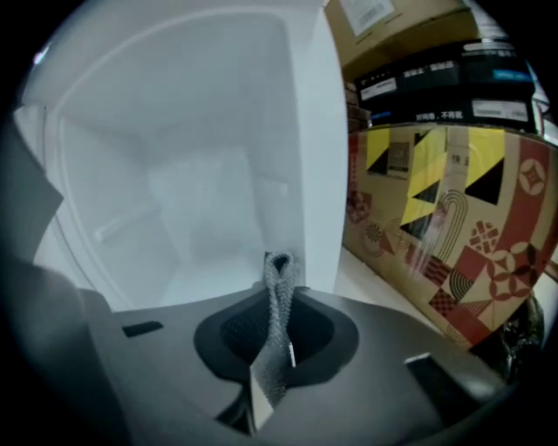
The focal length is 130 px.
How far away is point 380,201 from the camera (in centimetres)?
21.5

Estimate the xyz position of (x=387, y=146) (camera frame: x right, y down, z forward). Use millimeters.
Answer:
(186, -129, 171)

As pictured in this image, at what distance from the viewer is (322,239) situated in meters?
0.111

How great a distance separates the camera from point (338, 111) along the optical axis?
7.3 cm

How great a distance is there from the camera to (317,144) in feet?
0.264

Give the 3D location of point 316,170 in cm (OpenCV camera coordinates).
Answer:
(2.6, -3.6, 8.8)

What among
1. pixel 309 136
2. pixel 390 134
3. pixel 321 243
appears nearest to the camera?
pixel 309 136

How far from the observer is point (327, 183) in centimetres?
9.3

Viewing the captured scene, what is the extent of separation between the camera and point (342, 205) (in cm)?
10.2

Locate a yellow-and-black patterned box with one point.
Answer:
[453,219]

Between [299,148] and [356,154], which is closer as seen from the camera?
[299,148]

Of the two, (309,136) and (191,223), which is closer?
(309,136)

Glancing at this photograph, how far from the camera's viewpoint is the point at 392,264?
0.204 metres

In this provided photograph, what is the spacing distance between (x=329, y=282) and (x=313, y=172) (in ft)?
0.395

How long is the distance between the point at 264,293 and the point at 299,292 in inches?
1.02

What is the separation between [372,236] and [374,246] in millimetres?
24

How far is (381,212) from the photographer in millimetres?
218

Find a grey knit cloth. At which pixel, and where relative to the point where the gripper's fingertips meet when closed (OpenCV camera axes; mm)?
[279,300], offset (7, 8, -16)

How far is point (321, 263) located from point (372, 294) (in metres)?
0.199
